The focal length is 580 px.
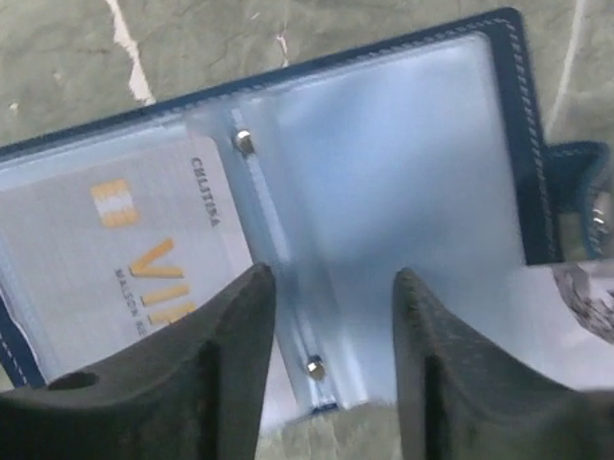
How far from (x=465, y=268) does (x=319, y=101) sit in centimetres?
6.0

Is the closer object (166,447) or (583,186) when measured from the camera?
(166,447)

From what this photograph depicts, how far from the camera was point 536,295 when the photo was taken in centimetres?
14.2

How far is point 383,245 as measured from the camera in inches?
6.16

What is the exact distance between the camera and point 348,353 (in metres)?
0.17

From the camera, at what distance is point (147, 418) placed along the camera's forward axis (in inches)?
2.47

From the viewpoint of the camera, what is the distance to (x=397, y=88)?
0.14 metres

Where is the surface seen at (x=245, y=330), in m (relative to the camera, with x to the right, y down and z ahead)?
(-0.011, 0.019, 0.112)

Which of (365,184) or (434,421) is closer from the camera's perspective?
(434,421)

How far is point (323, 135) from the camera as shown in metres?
0.15

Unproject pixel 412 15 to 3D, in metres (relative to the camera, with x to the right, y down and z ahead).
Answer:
(0.028, -0.056, 0.148)

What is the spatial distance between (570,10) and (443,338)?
108 mm

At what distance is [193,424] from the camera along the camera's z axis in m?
0.08

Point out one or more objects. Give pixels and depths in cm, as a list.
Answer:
- navy card holder [521,110]: 15.5 cm

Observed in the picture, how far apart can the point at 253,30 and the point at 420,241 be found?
70 millimetres

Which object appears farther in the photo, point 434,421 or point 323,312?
point 323,312

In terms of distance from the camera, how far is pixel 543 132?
160 mm

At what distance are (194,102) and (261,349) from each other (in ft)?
0.21
